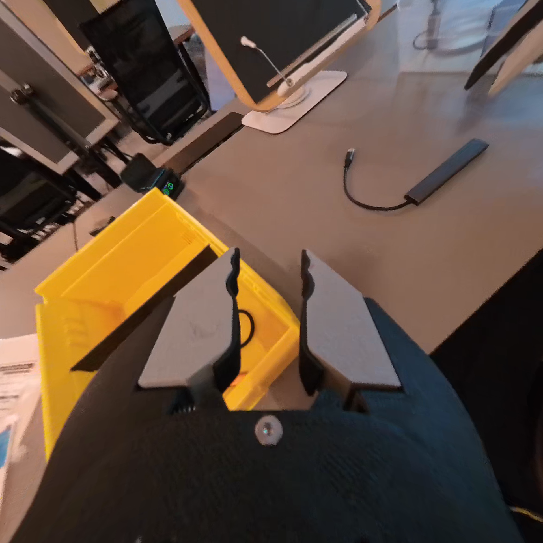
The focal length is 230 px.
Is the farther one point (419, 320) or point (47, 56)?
point (47, 56)

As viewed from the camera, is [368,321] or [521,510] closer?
[368,321]

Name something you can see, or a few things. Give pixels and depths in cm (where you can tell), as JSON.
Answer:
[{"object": "thin black looped cable", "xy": [252, 325]}, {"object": "hub", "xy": [447, 174], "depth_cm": 29.0}, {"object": "open yellow plastic bin", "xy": [97, 282], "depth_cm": 34.3}]

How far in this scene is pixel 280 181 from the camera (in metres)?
0.408

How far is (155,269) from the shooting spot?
388mm

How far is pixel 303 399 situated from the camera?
22.7 centimetres

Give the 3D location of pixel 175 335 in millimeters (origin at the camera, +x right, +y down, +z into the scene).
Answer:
(-32, 21, 77)

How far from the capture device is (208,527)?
38 millimetres

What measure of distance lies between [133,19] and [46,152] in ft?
3.956

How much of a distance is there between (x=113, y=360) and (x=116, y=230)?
32.4cm

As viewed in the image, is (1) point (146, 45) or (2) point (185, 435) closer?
(2) point (185, 435)

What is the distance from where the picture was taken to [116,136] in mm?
3336

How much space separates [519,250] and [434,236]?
0.236 feet

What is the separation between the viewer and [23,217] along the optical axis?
165.7cm

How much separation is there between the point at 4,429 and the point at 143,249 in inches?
12.83

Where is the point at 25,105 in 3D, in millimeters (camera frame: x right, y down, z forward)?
(-570, -386, 529)

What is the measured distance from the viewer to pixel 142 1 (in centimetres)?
121.7

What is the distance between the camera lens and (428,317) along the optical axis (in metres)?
0.226
